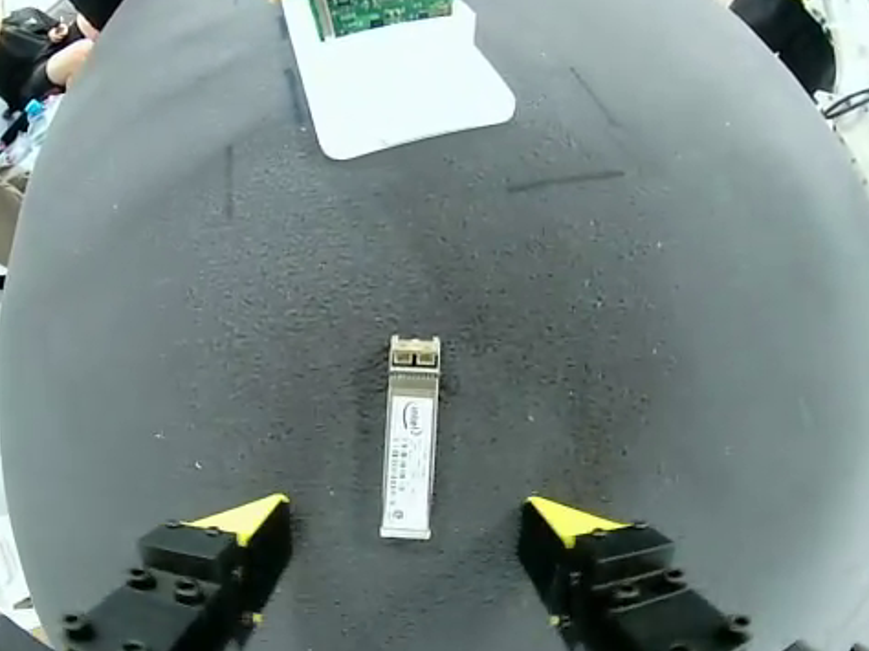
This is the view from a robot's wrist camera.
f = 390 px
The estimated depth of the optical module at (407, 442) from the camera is 10 centimetres.
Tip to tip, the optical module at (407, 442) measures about 6 centimetres.
